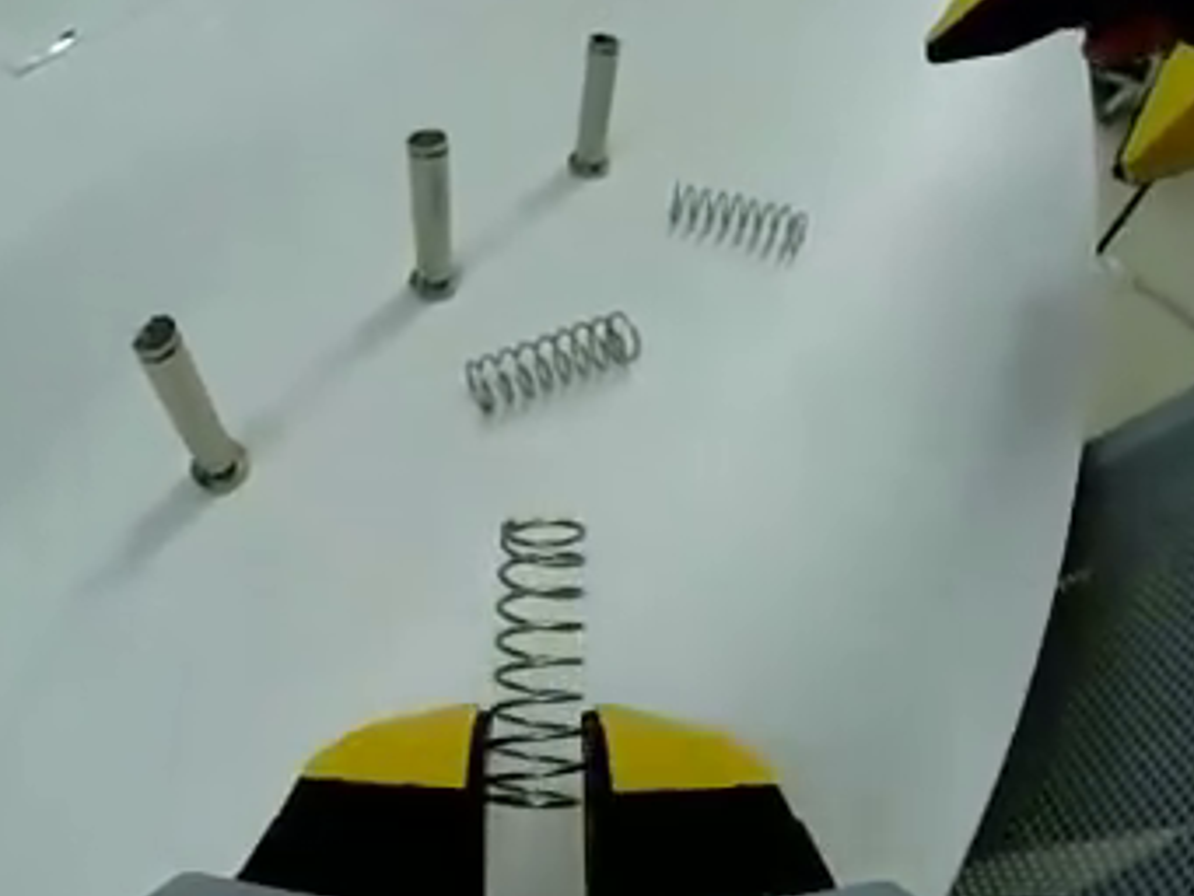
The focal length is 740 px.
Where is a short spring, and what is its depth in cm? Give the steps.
Position in the image: (712, 215)
Opposite edges: (670, 204), (803, 236)
Size in pixels = sqrt((803 - 670)**2 + (236 - 204)**2) = 137 px
Physical size ~ 5.3 cm
Distance = focal length * physical size / size in pixels = 740 * 5.3 / 137 = 28.6 cm
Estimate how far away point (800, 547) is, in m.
0.192
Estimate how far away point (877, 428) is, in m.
0.220
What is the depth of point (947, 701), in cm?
16.4
